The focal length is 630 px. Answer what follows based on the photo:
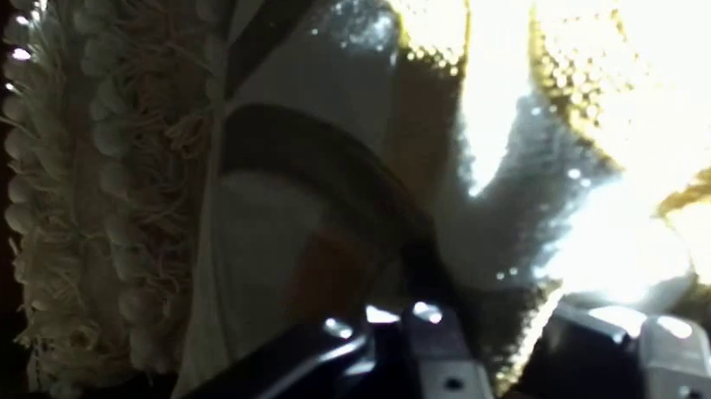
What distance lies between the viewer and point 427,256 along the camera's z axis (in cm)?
13.6

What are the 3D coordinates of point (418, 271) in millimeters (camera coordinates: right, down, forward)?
(14, 16, 138)

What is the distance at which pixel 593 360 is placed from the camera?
105mm

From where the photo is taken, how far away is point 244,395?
9.9cm

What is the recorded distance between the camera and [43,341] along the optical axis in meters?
0.308

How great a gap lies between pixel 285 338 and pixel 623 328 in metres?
0.065

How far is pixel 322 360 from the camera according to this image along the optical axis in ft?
0.358

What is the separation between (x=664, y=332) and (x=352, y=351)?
0.059 metres

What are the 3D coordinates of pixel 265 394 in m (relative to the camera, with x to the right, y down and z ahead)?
(-0.014, 0.031, 0.099)

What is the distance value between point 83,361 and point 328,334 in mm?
237

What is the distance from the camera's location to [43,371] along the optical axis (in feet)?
1.043

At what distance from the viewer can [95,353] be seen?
304 mm

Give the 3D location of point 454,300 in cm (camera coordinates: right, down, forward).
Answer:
(2.1, 2.2, 13.4)

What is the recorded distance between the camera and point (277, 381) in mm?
102

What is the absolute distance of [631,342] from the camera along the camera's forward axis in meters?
0.119

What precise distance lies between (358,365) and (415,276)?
0.097 feet
